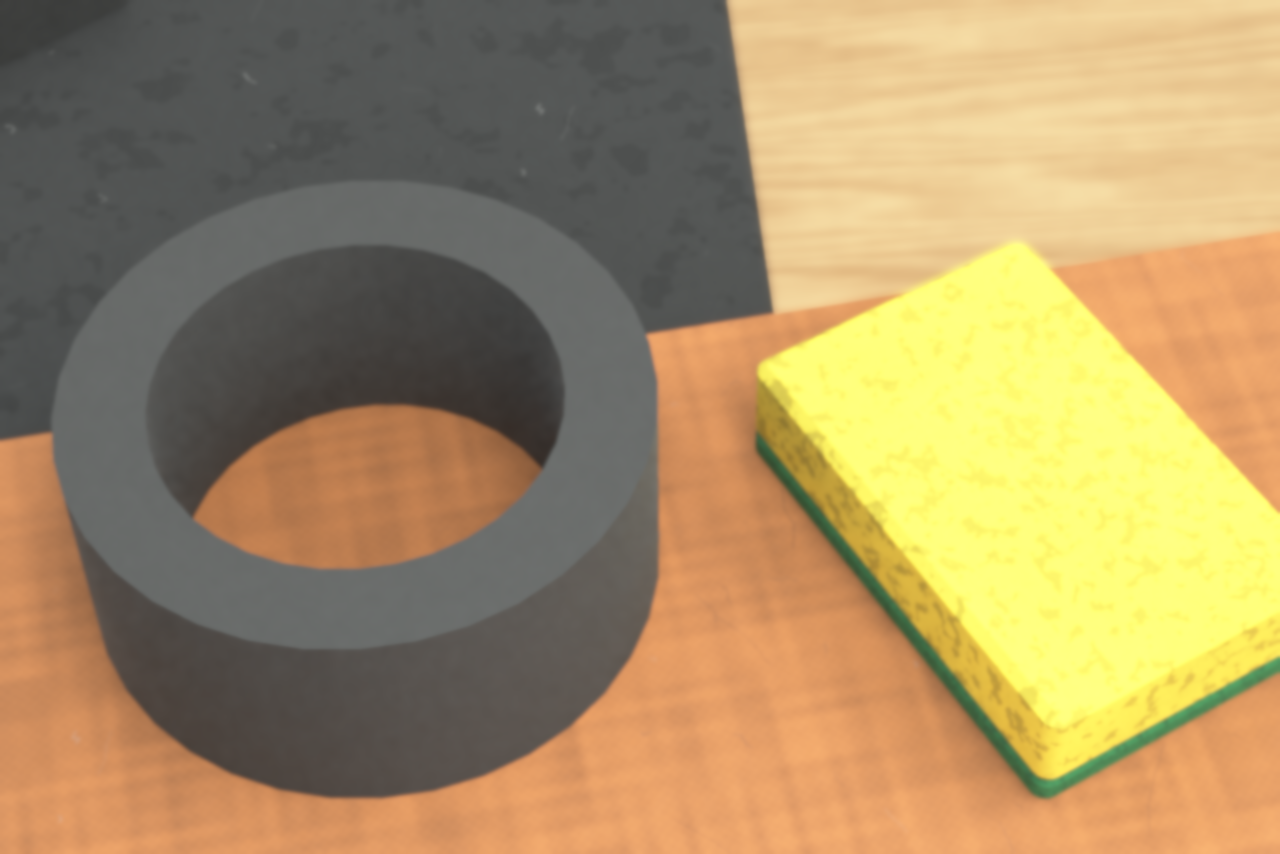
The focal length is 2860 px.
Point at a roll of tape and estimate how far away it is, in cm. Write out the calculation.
Position in the image: (328, 341)
Opposite edges: (351, 181), (360, 798)
Size in the image = sqrt((360 - 351)**2 + (798 - 181)**2) = 617 px
True size ~ 11.9 cm
Distance = focal length * true size / size in the image = 2860 * 11.9 / 617 = 55.2 cm
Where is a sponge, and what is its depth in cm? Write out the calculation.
Position in the image: (1029, 515)
Opposite edges: (876, 308), (1203, 714)
Size in the image = sqrt((1203 - 876)**2 + (714 - 308)**2) = 521 px
True size ~ 10.1 cm
Distance = focal length * true size / size in the image = 2860 * 10.1 / 521 = 55.4 cm
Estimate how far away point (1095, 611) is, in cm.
51.2
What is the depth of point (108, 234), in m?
0.613
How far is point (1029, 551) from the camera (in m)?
0.521
